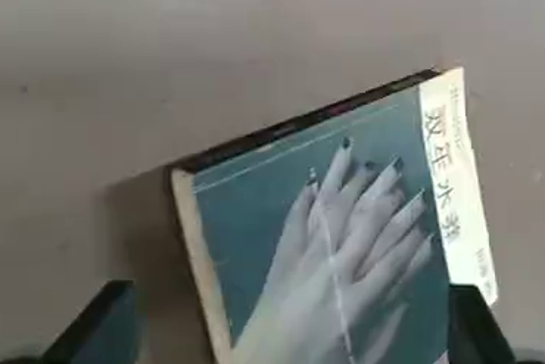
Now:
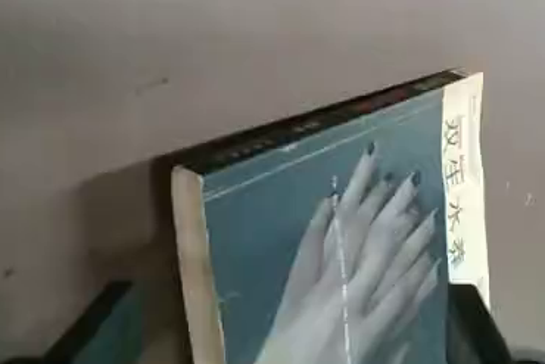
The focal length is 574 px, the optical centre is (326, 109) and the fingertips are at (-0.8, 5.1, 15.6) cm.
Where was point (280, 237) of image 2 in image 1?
[266, 218]
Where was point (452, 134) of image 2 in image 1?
[435, 124]
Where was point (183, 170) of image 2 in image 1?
[178, 170]
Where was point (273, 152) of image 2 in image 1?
[251, 152]
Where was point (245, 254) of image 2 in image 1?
[236, 231]
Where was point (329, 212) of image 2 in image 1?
[310, 197]
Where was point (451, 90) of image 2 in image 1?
[427, 86]
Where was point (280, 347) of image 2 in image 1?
[274, 302]
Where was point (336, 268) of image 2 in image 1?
[322, 242]
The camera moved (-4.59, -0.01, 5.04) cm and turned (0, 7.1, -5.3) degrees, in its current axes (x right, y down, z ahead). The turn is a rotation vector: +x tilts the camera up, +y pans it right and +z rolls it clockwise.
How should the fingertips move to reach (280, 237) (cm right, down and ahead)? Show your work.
Same point in image 1: (266, 218)
Lens distortion: small
Corrected for the turn = (266, 218) rotated by (0, -7.1, 5.3) degrees = (183, 211)
Parallax in x = 183 - 280 = -97 px
Pixels from centre = 183 - 326 = -143 px
Depth = (focal length · move right - pixels from centre · move ahead) / parallax = (574 · (-4.59) - (-143) · 5.04) / (-97) = (-2634.66 - (-720.72)) / (-97) = -1913.94 / (-97) = 19.7 cm
Right of the camera = (x - centre x) · depth / focal length = (280 - 326) · 19.7 / 574 = -1.6 cm
Down from the camera = (y - centre y) · depth / focal length = (237 - 109) · 19.7 / 574 = 4.4 cm
Offset = (right, down, depth) - fingertips = (-1.6, 4.4, 19.7) - (-0.8, 5.1, 15.6) = (-0.8, -0.7, 4.1) cm
Would the fingertips close on that exact spot? no
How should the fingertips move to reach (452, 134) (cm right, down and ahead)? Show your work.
Same point in image 1: (435, 124)
Lens distortion: small
Corrected for the turn = (435, 124) rotated by (0, -7.1, 5.3) degrees = (361, 130)
Parallax in x = 361 - 452 = -91 px
Pixels from centre = 361 - 326 = 35 px
Depth = (focal length · move right - pixels from centre · move ahead) / parallax = (574 · (-4.59) - 35 · 5.04) / (-91) = (-2634.66 - 176.4) / (-91) = -2811.06 / (-91) = 30.9 cm
Right of the camera = (x - centre x) · depth / focal length = (452 - 326) · 30.9 / 574 = 6.8 cm
Down from the camera = (y - centre y) · depth / focal length = (134 - 109) · 30.9 / 574 = 1.3 cm
Offset = (right, down, depth) - fingertips = (6.8, 1.3, 30.9) - (-0.8, 5.1, 15.6) = (7.6, -3.8, 15.3) cm
Would the fingertips close on that exact spot? no
